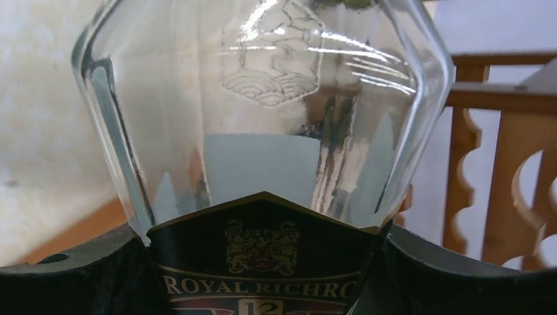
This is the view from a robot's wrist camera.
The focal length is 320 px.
sensor-to-point at (x=250, y=272) distance = 6.1 centimetres
deeper of the point at (x=21, y=34) and the point at (x=459, y=114) = the point at (x=459, y=114)
distance from camera to the point at (x=31, y=236) = 24.5 centimetres
the point at (x=6, y=259) camera range = 23.7 centimetres
the point at (x=392, y=235) vs the point at (x=439, y=205) nearer camera = the point at (x=392, y=235)
